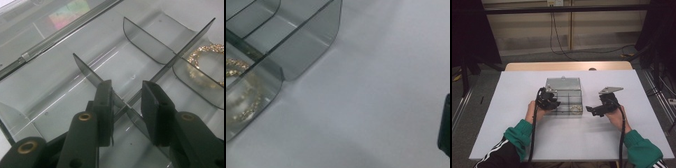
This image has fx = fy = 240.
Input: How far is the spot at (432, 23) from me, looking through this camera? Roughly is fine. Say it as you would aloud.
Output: Twenty-one centimetres.
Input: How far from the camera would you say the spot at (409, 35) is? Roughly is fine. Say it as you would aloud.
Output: Twenty centimetres.
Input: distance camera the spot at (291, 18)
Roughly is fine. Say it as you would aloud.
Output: Twenty centimetres.
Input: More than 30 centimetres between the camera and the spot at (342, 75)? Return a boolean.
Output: False
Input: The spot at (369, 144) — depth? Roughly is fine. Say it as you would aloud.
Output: Fifteen centimetres.
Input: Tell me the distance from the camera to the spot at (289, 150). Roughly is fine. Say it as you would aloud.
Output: Fourteen centimetres.
